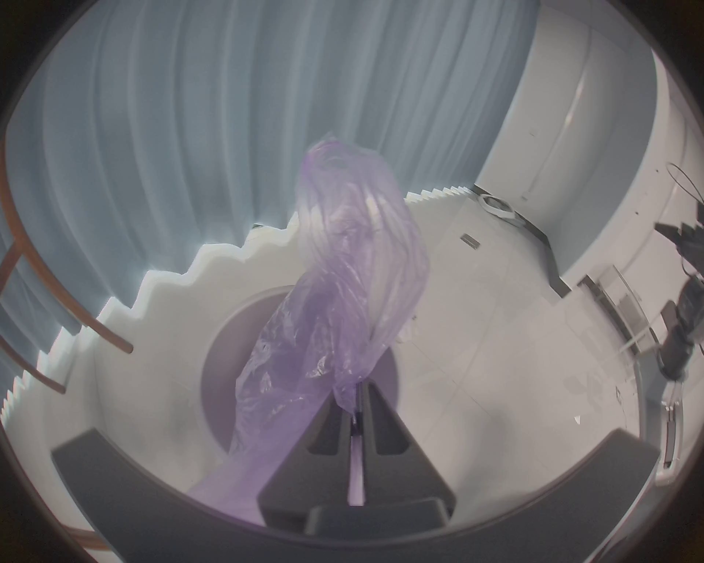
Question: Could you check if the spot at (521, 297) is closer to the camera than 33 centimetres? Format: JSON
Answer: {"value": false}

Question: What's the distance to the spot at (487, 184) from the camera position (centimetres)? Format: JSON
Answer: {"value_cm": 161.2}

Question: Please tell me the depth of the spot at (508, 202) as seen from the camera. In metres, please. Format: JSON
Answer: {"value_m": 1.540}

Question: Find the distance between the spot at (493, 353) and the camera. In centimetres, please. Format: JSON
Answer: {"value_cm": 51.3}

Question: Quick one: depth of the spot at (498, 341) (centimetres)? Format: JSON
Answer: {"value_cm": 55.1}

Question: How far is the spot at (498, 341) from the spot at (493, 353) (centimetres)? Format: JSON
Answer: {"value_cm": 7.0}

